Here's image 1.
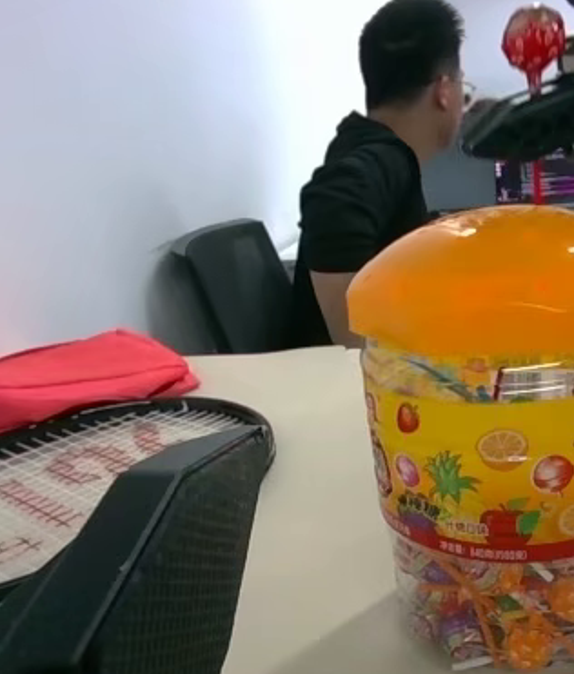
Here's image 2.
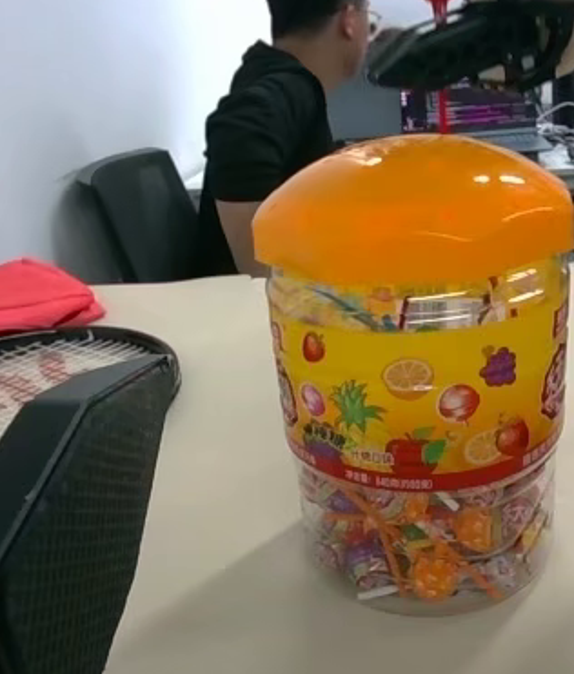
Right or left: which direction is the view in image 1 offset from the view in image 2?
Left.
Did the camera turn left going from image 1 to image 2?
No.
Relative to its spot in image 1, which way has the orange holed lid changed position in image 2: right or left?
Left.
